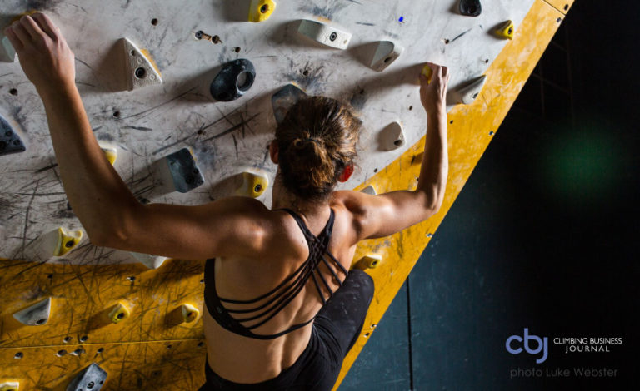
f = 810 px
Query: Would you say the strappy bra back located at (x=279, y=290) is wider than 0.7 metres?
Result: No
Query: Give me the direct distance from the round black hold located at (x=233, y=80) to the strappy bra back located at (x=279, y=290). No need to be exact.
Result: Approximately 0.5 metres
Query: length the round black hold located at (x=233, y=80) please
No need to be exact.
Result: Approximately 0.1 metres
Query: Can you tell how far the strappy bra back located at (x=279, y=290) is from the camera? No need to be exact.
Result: Approximately 1.8 metres
